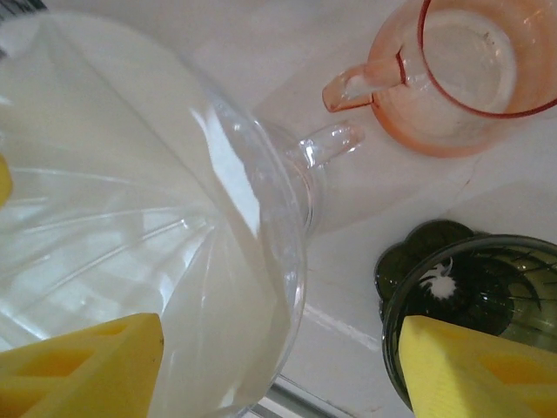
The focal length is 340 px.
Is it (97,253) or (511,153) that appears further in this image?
(97,253)

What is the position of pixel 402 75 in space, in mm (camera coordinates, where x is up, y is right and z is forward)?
(64, 60, 163)

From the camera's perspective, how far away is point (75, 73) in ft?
0.766

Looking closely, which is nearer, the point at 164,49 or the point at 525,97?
the point at 525,97

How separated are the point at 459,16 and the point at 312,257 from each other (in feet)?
0.611

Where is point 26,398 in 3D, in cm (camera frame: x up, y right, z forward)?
(-3.3, -4.3, 5.8)

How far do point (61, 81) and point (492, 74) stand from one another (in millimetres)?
289

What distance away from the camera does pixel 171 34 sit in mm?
247

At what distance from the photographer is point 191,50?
0.807 feet

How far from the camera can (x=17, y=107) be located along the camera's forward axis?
0.784ft

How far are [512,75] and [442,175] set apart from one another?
75 mm

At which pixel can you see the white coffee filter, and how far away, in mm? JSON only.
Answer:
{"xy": [113, 209], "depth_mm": 241}

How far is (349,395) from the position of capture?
0.259m

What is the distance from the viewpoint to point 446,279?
0.237 m

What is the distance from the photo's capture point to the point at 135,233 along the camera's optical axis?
24.0cm

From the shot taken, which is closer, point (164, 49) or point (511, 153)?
point (511, 153)

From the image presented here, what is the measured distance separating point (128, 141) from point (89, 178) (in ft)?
0.131

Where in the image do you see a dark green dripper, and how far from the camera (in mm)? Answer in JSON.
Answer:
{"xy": [470, 287], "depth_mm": 227}

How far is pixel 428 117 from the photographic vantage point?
0.223 m
